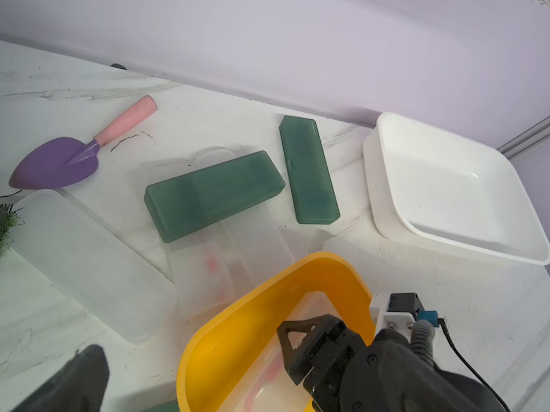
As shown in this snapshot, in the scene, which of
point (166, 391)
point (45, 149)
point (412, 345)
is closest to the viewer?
point (412, 345)

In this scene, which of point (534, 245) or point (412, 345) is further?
point (534, 245)

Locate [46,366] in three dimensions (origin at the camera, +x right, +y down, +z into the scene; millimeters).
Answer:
(-235, 154, 265)

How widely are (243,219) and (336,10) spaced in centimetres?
34.9

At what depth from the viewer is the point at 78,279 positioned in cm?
30.3

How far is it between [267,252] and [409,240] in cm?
24.4

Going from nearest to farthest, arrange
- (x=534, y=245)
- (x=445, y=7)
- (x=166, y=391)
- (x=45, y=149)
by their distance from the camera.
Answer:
(x=166, y=391), (x=45, y=149), (x=445, y=7), (x=534, y=245)

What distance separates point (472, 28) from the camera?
1.669ft

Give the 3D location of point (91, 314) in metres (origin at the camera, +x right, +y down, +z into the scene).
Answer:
(-0.210, 0.115, 0.299)

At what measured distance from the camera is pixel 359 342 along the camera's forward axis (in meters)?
0.254

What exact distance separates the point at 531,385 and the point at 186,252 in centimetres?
59.6

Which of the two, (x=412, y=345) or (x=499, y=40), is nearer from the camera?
(x=412, y=345)

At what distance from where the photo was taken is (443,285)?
0.523 metres

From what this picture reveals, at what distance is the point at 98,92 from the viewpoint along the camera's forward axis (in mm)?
419

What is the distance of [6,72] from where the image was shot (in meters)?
0.375

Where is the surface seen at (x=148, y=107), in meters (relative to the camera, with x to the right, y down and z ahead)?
(-0.191, -0.139, 0.403)

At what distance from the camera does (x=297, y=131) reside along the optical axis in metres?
0.513

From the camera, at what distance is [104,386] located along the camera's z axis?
0.090 m

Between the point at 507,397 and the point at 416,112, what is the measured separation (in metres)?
0.517

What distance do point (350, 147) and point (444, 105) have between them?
0.251 metres

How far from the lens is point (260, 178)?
414 mm

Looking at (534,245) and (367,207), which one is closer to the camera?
(367,207)

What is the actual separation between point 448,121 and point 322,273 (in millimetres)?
545
